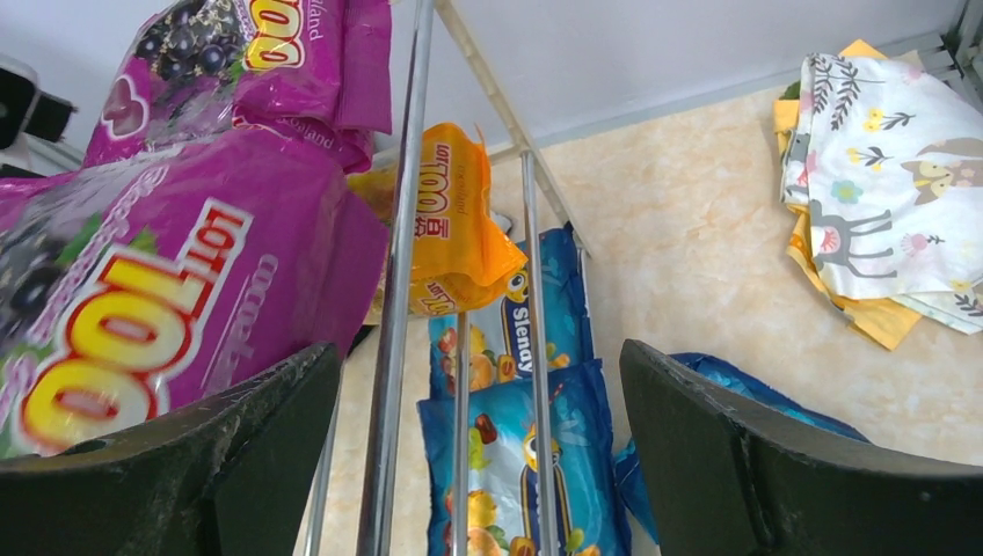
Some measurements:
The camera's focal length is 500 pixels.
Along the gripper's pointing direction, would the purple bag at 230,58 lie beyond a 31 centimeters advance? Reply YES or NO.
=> NO
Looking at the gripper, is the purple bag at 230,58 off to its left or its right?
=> Left
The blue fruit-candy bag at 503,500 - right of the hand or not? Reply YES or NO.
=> YES
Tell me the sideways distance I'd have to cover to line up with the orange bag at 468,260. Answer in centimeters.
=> Left: 1.0 centimeters
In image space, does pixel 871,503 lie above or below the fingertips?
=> Below
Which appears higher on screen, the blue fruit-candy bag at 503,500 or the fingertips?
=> The fingertips
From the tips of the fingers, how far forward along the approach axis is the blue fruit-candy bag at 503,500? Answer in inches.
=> 1.9 inches
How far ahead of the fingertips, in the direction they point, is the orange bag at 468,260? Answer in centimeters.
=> 13.6 centimeters
